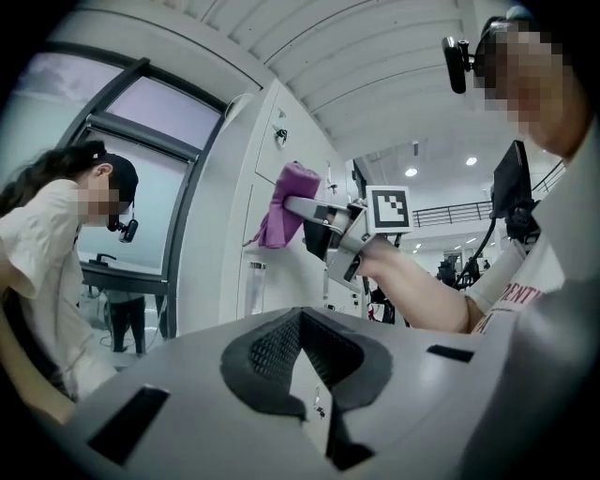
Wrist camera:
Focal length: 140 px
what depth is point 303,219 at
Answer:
Approx. 0.235 metres
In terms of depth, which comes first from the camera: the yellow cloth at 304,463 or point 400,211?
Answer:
No yellow cloth in this image
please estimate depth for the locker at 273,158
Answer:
Approx. 0.317 metres
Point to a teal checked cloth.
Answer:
Teal checked cloth not found
